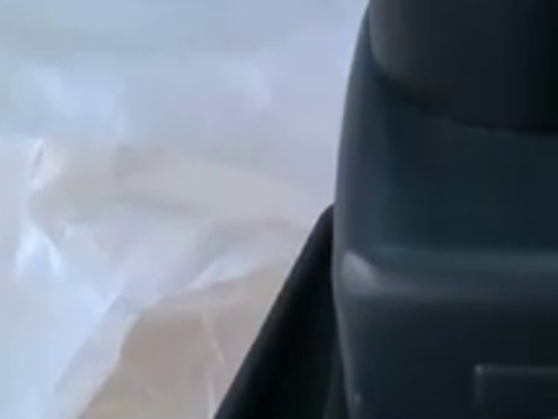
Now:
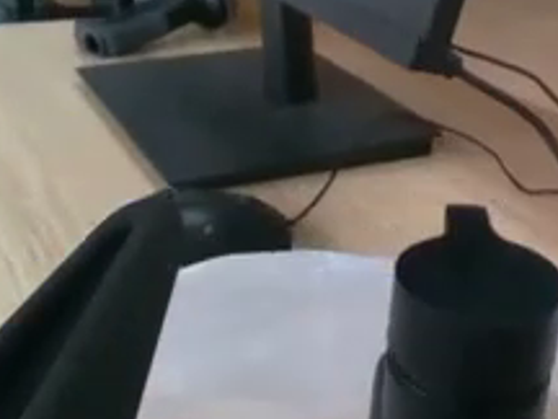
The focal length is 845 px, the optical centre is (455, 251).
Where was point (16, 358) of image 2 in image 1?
on the gripper
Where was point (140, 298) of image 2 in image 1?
on the gripper
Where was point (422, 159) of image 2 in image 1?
out of view
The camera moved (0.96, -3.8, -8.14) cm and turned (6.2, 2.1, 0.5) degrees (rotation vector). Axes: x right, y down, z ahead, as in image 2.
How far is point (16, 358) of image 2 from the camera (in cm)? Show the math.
Match in image 1: it moves with the camera, so can't triangulate
Estimated depth ≈ 8.9 cm
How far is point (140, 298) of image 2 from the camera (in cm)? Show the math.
Match in image 1: it moves with the camera, so can't triangulate
Estimated depth ≈ 10.6 cm
